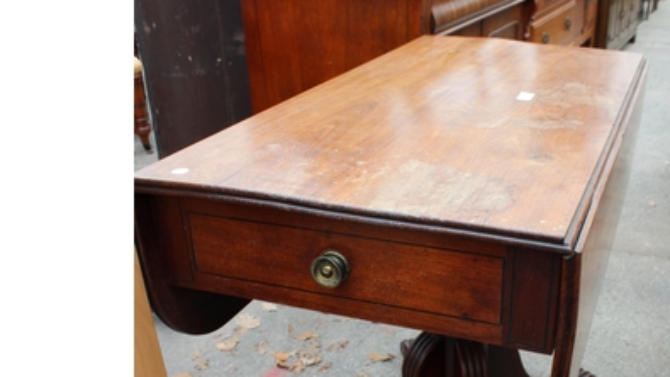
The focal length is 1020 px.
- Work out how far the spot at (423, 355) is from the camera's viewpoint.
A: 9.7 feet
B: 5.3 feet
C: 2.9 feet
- B: 5.3 feet
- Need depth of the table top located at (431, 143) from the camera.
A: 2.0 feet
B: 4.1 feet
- B: 4.1 feet
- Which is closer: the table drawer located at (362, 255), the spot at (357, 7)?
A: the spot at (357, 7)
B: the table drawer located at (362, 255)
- B: the table drawer located at (362, 255)
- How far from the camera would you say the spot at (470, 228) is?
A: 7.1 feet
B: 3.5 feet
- B: 3.5 feet
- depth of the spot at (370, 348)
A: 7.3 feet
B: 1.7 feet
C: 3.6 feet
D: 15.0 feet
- A: 7.3 feet
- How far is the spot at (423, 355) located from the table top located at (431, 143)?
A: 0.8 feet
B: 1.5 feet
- B: 1.5 feet
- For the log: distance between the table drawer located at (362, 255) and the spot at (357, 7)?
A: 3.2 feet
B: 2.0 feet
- A: 3.2 feet
